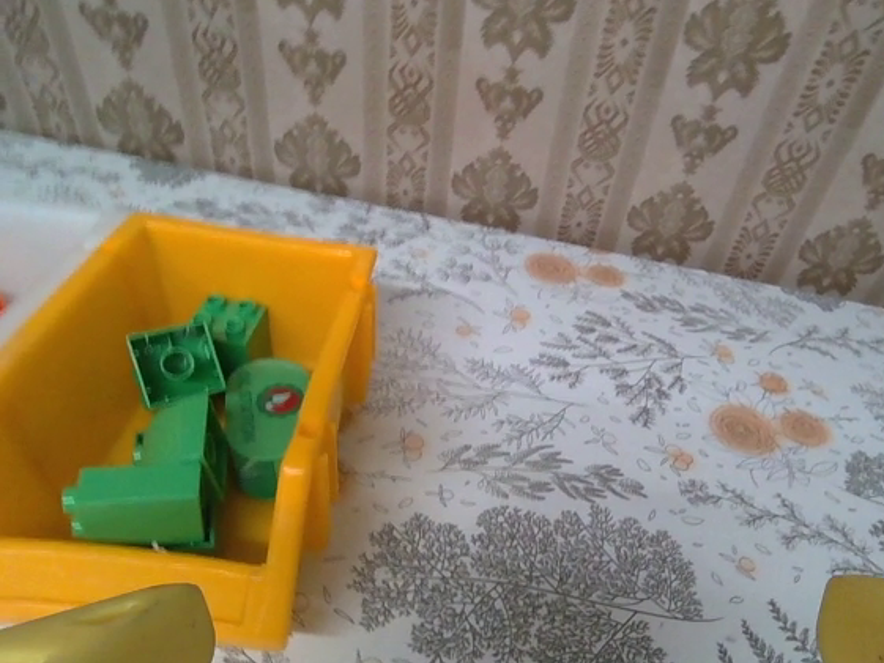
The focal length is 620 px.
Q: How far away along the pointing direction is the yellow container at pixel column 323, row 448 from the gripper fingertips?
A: Close to 12.2 centimeters.
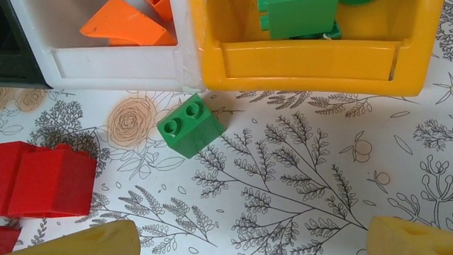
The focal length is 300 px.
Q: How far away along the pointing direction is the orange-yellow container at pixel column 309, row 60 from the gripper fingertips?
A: Close to 9.0 centimeters.
